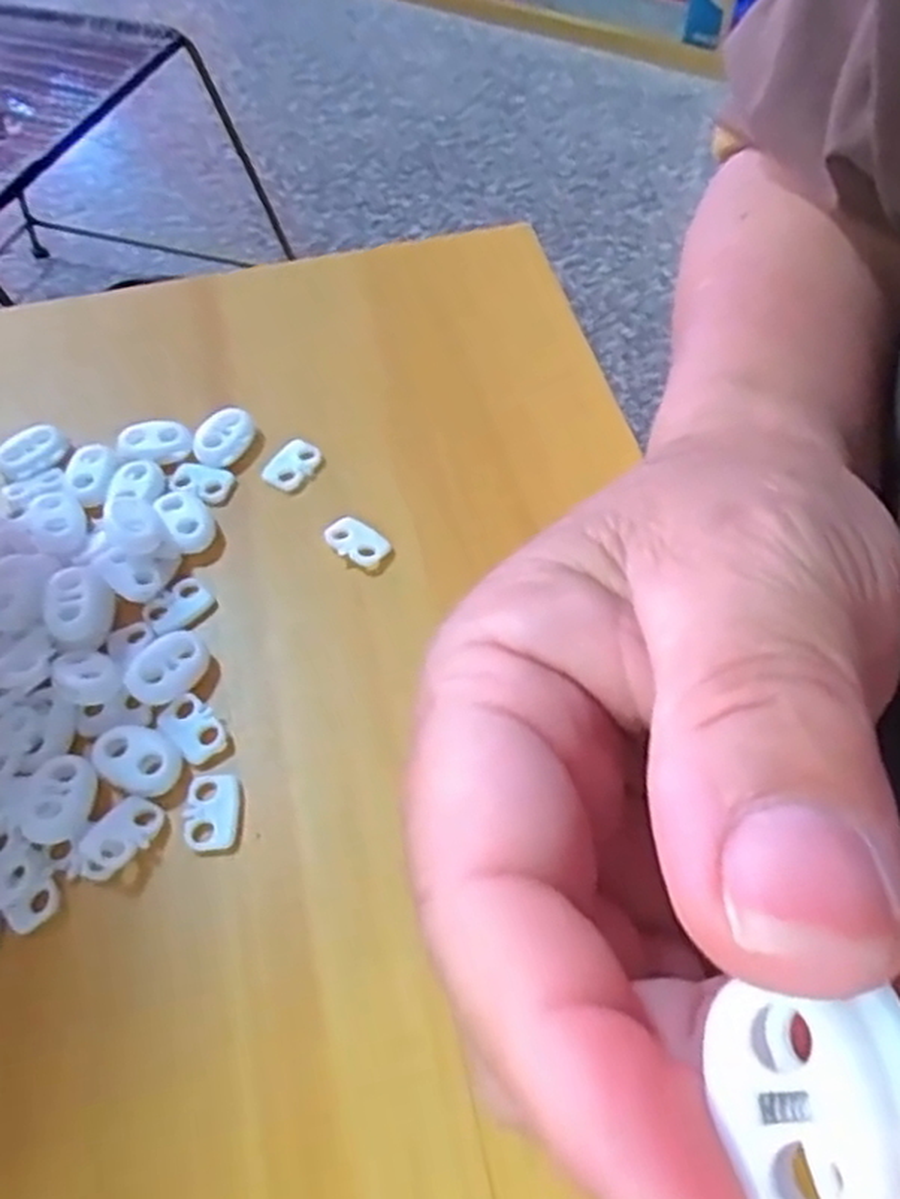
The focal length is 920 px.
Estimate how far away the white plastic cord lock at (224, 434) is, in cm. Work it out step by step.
Edge pixels: (193, 438), (255, 438)
Physical span ≈ 1.9 cm
Span in the image = 255 - 193 = 62 px
Depth = focal length * physical span / span in the image = 920 * 1.9 / 62 = 28.2 cm
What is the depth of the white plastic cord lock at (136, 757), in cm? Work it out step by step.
Edge pixels: (91, 760), (182, 760)
Physical span ≈ 2.2 cm
Span in the image = 182 - 91 = 91 px
Depth = focal length * physical span / span in the image = 920 * 2.2 / 91 = 22.2 cm
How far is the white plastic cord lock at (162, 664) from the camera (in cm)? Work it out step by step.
Edge pixels: (130, 695), (202, 642)
Physical span ≈ 2.3 cm
Span in the image = sqrt((202 - 130)^2 + (695 - 642)^2) = 89 px
Depth = focal length * physical span / span in the image = 920 * 2.3 / 89 = 23.8 cm
